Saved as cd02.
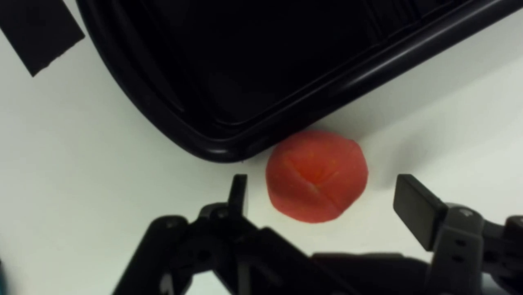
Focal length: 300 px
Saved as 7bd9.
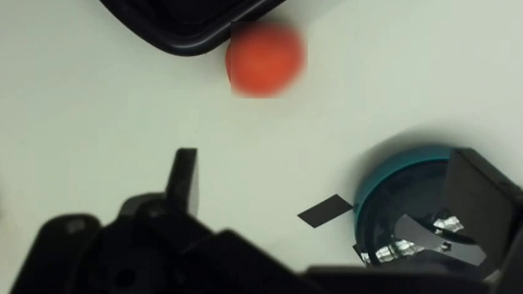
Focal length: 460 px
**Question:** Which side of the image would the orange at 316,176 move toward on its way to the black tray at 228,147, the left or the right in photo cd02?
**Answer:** left

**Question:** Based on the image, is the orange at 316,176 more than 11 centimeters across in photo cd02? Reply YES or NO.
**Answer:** NO

